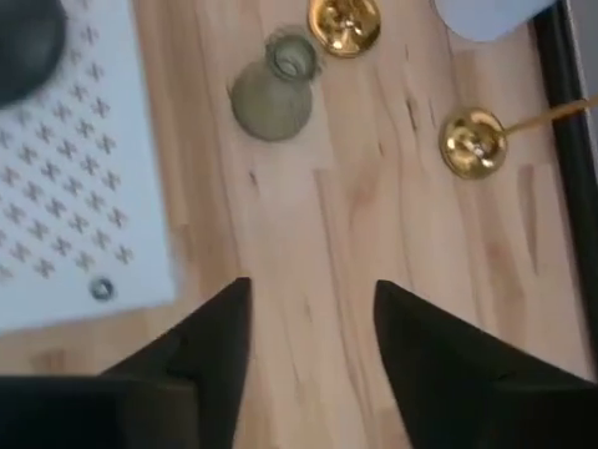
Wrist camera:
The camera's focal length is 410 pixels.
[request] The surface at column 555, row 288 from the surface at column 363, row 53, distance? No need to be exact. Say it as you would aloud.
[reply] twenty-nine centimetres
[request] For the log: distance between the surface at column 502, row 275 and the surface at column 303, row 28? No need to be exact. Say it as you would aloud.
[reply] twenty-nine centimetres
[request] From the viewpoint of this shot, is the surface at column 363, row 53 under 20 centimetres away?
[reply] no
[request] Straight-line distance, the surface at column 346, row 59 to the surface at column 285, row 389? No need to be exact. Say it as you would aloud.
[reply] twenty-nine centimetres
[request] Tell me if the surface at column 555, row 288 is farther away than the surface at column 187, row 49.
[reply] yes
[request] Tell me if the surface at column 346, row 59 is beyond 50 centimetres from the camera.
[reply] no
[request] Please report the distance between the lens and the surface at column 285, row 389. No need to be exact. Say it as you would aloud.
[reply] thirty-four centimetres
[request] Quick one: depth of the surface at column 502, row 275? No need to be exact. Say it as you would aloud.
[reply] thirty-nine centimetres
